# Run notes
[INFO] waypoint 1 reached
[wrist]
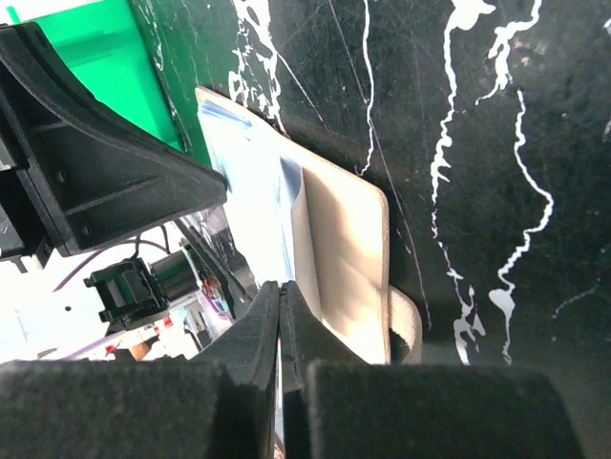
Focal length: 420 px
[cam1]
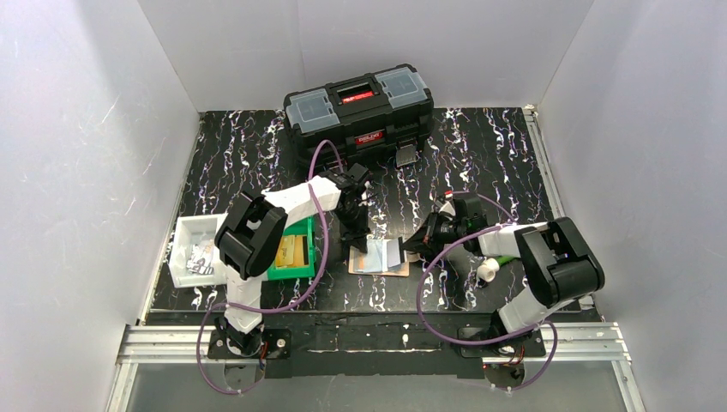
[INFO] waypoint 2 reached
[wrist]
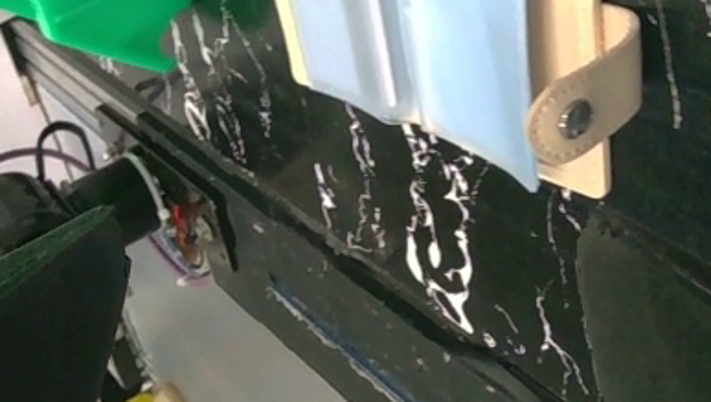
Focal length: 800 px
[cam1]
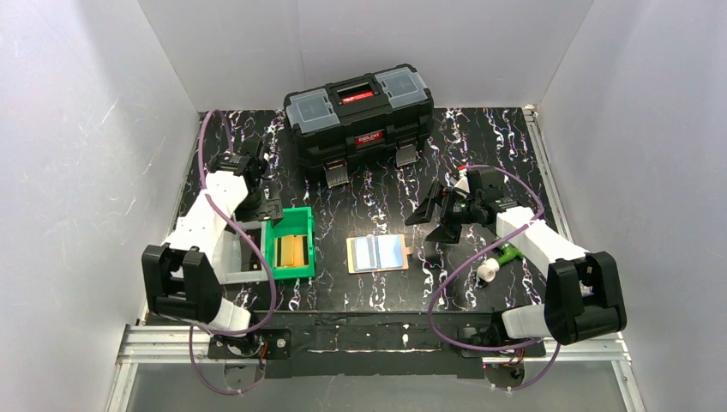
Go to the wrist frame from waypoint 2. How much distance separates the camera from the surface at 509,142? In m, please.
0.248 metres
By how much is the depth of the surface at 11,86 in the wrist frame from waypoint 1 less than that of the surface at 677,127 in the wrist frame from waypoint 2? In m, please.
0.050 metres
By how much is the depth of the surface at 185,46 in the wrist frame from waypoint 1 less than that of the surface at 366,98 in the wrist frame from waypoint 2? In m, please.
0.064 metres
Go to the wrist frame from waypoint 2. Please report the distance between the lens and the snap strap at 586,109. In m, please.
0.186 metres
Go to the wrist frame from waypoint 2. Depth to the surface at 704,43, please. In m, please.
0.189 metres
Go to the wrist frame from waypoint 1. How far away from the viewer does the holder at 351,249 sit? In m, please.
0.152 metres
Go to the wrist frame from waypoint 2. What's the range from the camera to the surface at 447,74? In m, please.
0.256 metres
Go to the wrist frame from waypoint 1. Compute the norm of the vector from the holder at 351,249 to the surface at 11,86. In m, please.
0.149 metres
